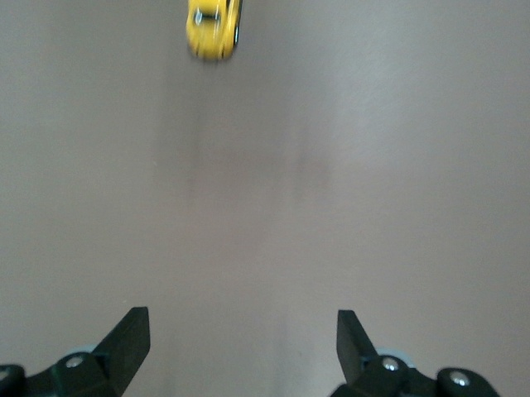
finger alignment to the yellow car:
3.7 cm to the left and 20.3 cm up
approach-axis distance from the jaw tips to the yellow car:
14.9 cm
